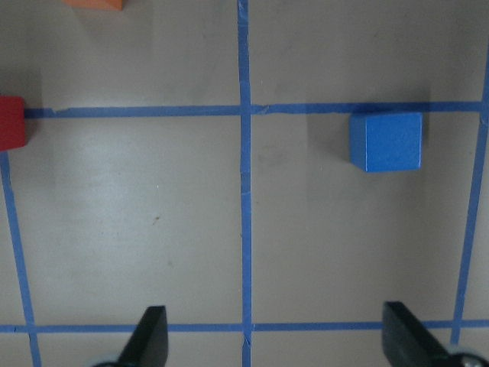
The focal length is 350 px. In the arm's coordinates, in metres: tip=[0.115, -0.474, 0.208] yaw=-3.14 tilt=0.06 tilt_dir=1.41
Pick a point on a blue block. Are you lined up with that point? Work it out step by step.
Blue block: pixel (384, 139)
Going straight down, the gripper lands at: (260, 207)
Gap right in the image ≈ 0.107 m
Gap up in the image ≈ 0.071 m
Image right, in the arm's axes = (cos(yaw), sin(yaw)) = (cos(-3.14), sin(-3.14)) = (-1.000, -0.002)
Image up, in the arm's axes = (-sin(yaw), cos(yaw)) = (0.002, -1.000)
Move = gap right × image right + gap up × image up = 0.107 × (-1.000, -0.002) + 0.071 × (0.002, -1.000) = (-0.107, -0.071) m
Goal = tip + move = (0.115, -0.474) + (-0.107, -0.071) = (0.008, -0.545) m
Length of the move = √((-0.107)² + (-0.071)²) = 0.128 m
Lined up (within 0.02 m)? 0.128 ≥ 0.02, so no
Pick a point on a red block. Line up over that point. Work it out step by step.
Red block: pixel (12, 125)
Going straight down, the gripper lands at: (260, 207)
Gap right in the image ≈ -0.234 m
Gap up in the image ≈ 0.087 m
Image right, in the arm's axes = (cos(yaw), sin(yaw)) = (cos(-3.14), sin(-3.14)) = (-1.000, -0.002)
Image up, in the arm's axes = (-sin(yaw), cos(yaw)) = (0.002, -1.000)
Move = gap right × image right + gap up × image up = -0.234 × (-1.000, -0.002) + 0.087 × (0.002, -1.000) = (0.234, -0.087) m
Goal = tip + move = (0.115, -0.474) + (0.234, -0.087) = (0.349, -0.561) m
Length of the move = √(0.234² + (-0.087)²) = 0.250 m
Lined up before the move (within 0.02 m)? 0.250 ≥ 0.02, so no
